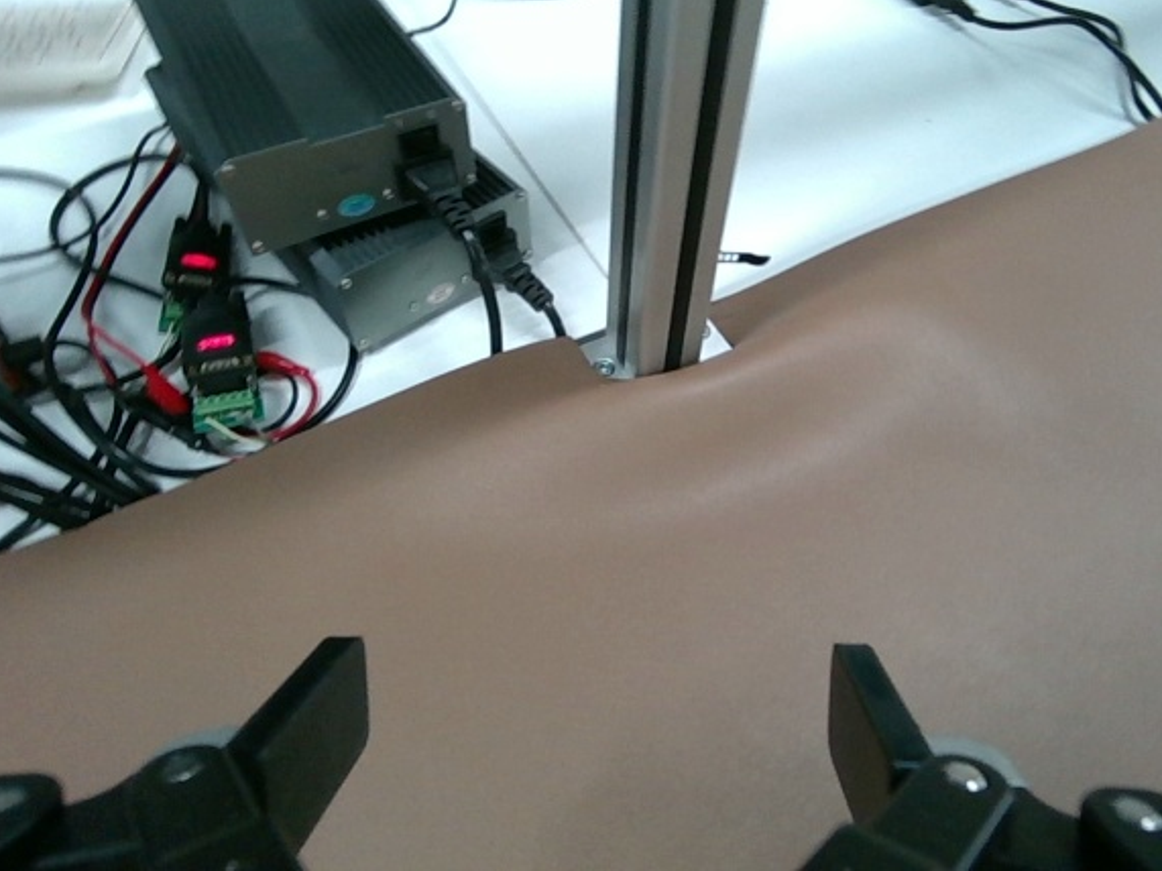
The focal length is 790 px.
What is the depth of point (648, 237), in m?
0.339
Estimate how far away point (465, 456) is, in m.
0.388
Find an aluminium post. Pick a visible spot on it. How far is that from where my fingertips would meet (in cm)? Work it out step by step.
Where the fingertips would meet: pixel (599, 689), depth ≈ 16.4 cm
Aluminium post: pixel (684, 121), depth ≈ 29.5 cm
Ahead = object depth - fingertip depth = 29.5 - 16.4 = 13.1 cm
Right of the fingertips ≈ 2.4 cm
Down from the fingertips ≈ -16.3 cm
Total distance = √(ahead² + right² + down²) = √(13.1² + 2.4² + (-16.3)²) = 21.0 cm
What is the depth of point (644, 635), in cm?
34.0
